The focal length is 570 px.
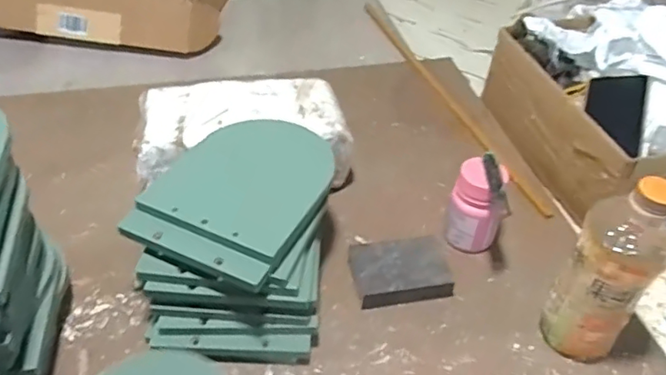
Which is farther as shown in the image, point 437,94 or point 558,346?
point 437,94

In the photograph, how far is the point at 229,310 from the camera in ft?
1.733

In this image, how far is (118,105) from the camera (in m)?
0.859

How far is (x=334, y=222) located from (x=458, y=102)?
13.32 inches

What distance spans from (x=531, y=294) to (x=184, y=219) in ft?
1.230

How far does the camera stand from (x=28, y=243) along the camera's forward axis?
0.490 metres

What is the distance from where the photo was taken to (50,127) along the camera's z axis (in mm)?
840

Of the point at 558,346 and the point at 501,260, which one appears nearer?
the point at 558,346

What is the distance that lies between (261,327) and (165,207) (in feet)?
0.463

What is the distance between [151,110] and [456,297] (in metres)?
0.399

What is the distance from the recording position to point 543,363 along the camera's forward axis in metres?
0.553

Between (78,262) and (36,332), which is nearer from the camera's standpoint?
(36,332)

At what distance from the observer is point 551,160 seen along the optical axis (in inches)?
29.45

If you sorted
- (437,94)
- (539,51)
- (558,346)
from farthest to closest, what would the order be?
(437,94), (539,51), (558,346)

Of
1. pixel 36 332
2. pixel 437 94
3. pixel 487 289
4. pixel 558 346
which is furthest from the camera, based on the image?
pixel 437 94

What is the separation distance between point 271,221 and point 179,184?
107 millimetres

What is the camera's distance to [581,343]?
53.5cm

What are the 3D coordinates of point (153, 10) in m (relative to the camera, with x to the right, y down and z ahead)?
(-0.288, -0.284, 0.919)

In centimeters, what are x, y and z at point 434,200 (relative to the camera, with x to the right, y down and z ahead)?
(12.8, 1.7, 72.4)

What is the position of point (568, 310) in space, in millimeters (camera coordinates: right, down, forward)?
(216, 113, 526)

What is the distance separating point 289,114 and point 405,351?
0.293 meters

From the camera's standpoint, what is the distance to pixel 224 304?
51.5 cm

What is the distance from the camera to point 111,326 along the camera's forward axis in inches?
22.37
